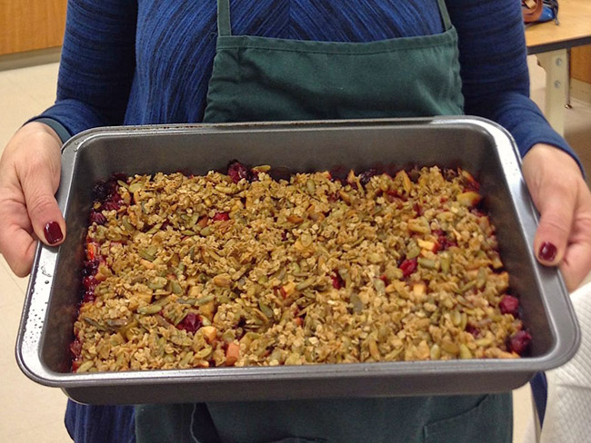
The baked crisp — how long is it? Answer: 32.4 cm
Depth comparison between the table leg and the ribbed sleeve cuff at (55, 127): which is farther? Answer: the table leg
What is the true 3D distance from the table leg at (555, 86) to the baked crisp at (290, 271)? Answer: 111.3 cm
